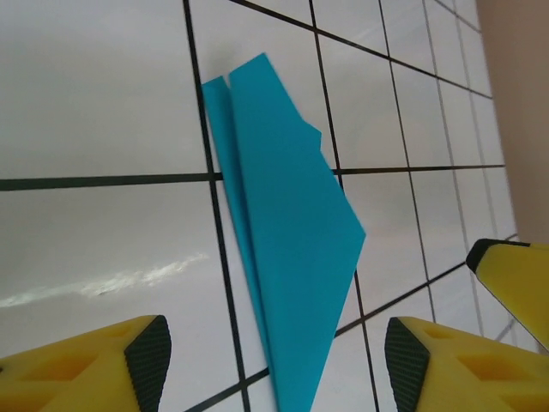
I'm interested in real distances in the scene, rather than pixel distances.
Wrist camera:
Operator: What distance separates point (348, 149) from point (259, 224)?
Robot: 10.6 cm
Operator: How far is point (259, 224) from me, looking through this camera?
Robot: Roughly 16.9 cm.
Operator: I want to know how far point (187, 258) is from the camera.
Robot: That's 15.0 cm.
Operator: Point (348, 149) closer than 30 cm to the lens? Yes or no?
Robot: yes
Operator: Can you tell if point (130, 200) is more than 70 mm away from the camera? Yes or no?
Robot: yes
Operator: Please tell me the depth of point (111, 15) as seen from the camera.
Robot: Point (111, 15) sits about 14.1 cm away.
